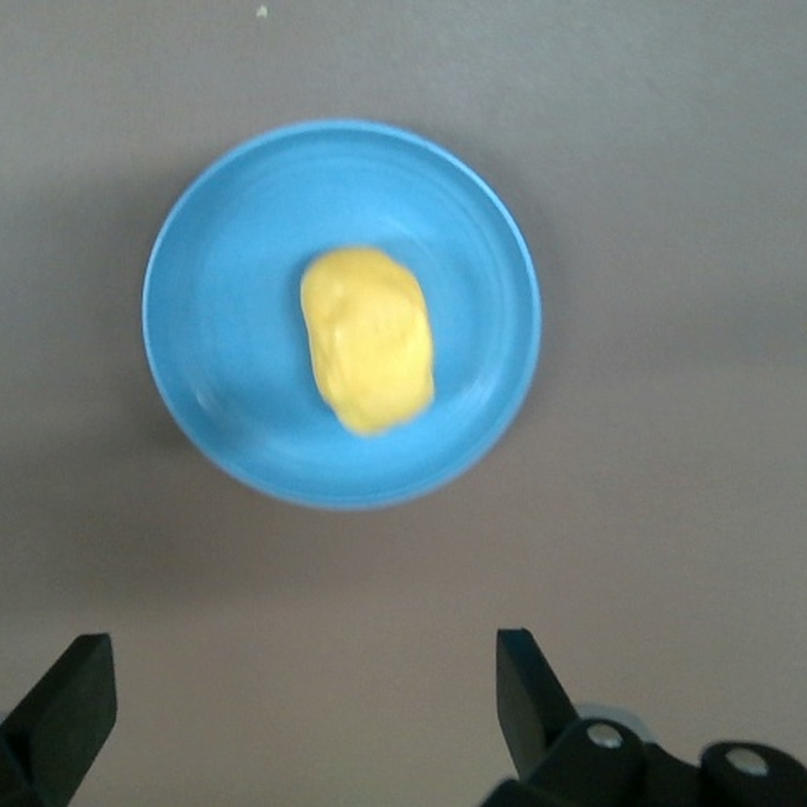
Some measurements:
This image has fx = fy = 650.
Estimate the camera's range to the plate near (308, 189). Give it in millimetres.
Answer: 310mm
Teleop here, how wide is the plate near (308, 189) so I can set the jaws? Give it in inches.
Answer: 7.7in
